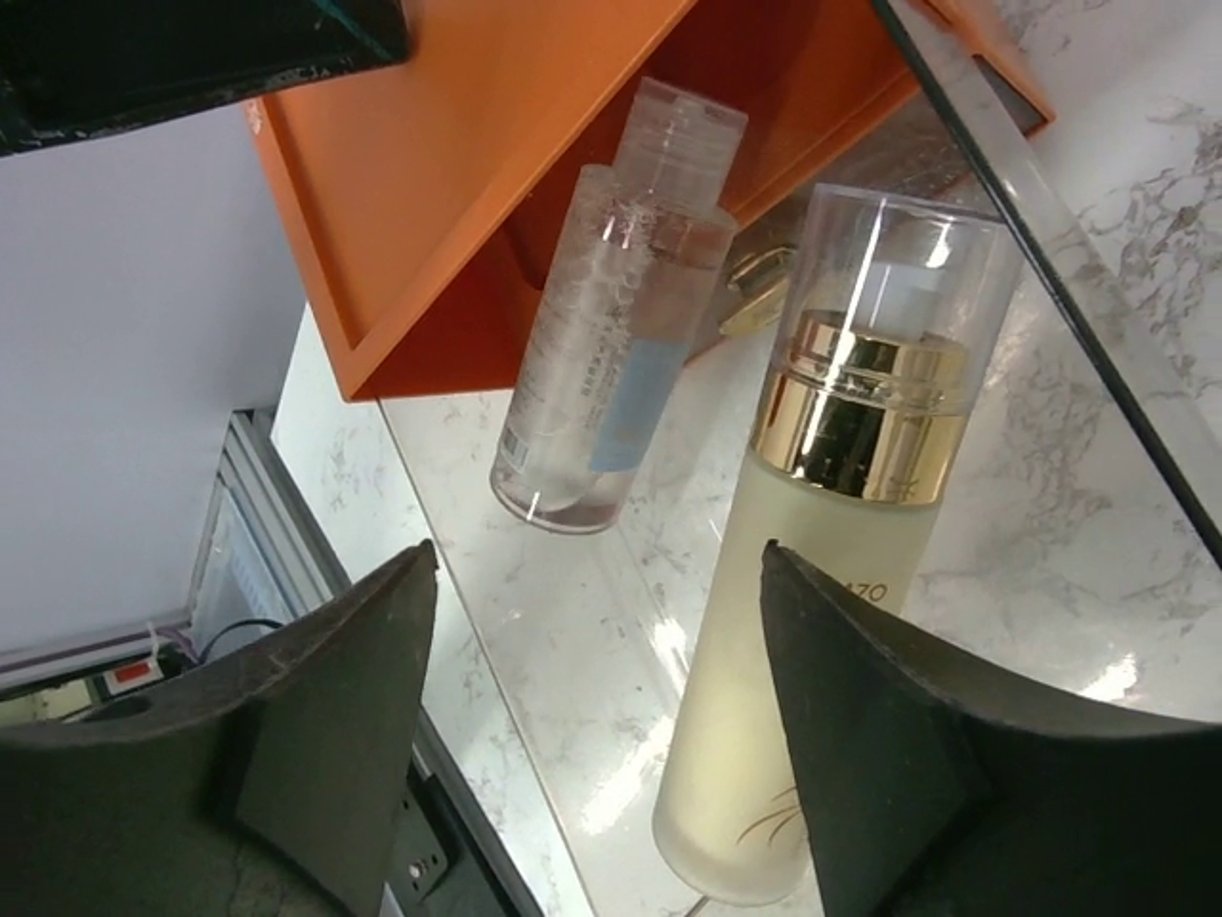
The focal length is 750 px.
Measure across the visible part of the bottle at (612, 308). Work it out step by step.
Actual size ≈ 4.1 cm
Edges: (546, 284), (693, 338)
Apparent size = √((693 - 546)² + (338 - 284)²) = 157 px
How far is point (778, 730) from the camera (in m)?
0.17
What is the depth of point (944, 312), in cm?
14.2
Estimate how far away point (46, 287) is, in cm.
48.8
